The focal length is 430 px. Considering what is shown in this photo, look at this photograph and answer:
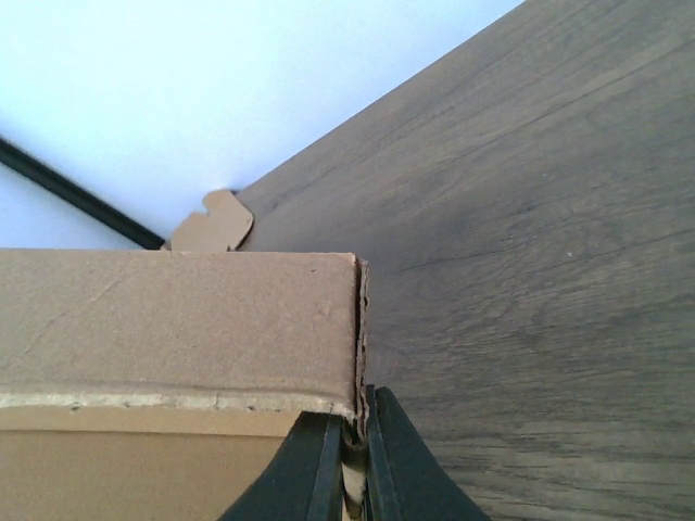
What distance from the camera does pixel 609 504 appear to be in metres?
0.14

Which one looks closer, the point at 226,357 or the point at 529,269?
the point at 226,357

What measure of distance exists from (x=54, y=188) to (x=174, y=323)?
2.683 feet

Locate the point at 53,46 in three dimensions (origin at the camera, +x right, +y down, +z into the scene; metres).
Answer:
(-0.370, -0.272, 0.532)

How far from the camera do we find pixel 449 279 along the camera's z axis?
0.25 m

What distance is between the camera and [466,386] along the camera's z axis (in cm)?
20.6

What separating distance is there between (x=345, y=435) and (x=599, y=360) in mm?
142

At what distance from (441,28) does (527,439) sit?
1.331 ft

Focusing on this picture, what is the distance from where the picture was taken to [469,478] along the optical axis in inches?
7.12

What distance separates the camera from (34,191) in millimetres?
726

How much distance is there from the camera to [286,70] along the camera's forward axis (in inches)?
19.71

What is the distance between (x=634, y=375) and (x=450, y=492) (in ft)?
0.48

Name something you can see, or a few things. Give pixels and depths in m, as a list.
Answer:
- cardboard wall [175, 319]: 0.085 m

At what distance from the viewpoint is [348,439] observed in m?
0.07

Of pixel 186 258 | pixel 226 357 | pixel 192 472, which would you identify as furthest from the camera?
pixel 192 472

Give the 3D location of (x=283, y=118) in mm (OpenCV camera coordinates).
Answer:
(-81, -187, 558)

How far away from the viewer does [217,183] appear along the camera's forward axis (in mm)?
687

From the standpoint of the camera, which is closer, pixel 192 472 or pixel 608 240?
pixel 192 472
